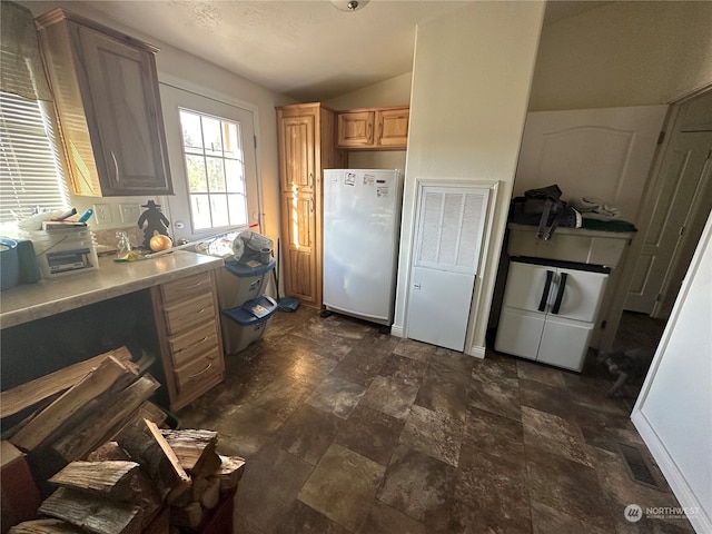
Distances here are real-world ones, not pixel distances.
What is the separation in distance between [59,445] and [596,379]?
3107mm

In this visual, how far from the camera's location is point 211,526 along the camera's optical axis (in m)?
0.90

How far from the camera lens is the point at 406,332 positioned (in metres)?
2.64

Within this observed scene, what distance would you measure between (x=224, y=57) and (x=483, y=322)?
2.98 m

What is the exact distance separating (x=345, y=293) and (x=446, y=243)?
1143mm

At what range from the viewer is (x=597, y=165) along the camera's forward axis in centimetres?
230

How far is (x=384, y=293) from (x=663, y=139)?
2465mm

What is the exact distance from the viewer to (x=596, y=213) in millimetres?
2148

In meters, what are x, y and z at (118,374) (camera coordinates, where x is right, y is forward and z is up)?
(-0.96, 1.12, -0.43)

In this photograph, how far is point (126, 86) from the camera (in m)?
1.51

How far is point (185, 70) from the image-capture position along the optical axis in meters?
2.09

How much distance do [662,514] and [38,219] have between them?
3198 mm

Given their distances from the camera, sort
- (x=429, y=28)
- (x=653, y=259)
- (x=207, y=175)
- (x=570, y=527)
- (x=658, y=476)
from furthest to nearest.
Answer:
(x=653, y=259) > (x=207, y=175) > (x=429, y=28) > (x=658, y=476) > (x=570, y=527)

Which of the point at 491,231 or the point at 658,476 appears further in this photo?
the point at 491,231

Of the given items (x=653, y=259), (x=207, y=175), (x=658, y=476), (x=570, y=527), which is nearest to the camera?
(x=570, y=527)

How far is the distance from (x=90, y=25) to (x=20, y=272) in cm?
121

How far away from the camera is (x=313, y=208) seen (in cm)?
294

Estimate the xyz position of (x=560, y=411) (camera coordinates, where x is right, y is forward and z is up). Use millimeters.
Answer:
(1340, 1818, -945)

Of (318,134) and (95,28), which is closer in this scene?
(95,28)

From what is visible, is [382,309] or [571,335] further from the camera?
[382,309]

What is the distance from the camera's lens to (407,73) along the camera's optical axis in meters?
2.85

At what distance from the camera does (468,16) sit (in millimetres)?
1905

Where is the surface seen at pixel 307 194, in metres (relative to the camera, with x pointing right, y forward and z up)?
(-0.51, 2.94, 0.77)
